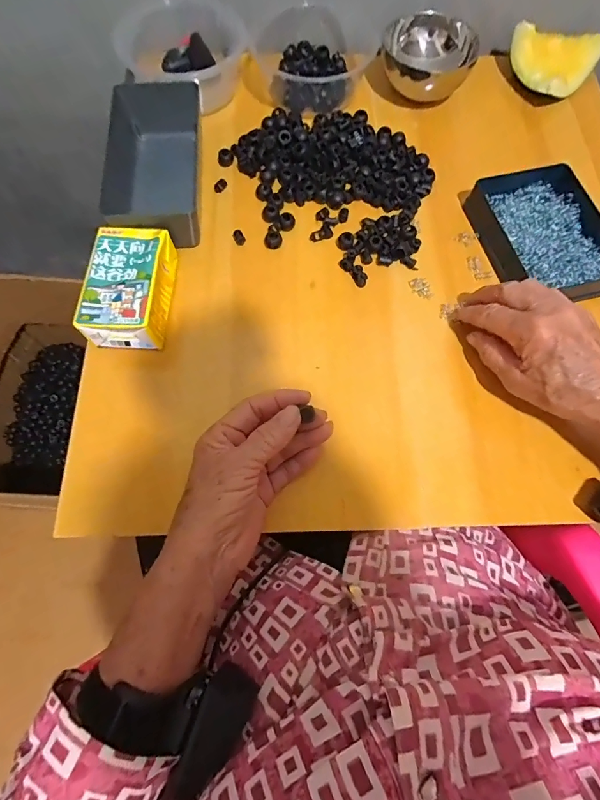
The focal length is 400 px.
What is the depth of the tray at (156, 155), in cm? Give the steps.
Endpoints: (176, 82), (176, 247)
True size ≈ 17.2 cm
Size in pixels = 247 - 82 = 165 px
Distance = focal length · true size / size in pixels = 400 · 17.2 / 165 = 41.7 cm
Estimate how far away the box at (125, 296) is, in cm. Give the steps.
Endpoints: (125, 228), (125, 348)
True size ≈ 11.0 cm
Size in pixels = 348 - 228 = 120 px
Distance = focal length · true size / size in pixels = 400 · 11.0 / 120 = 36.7 cm
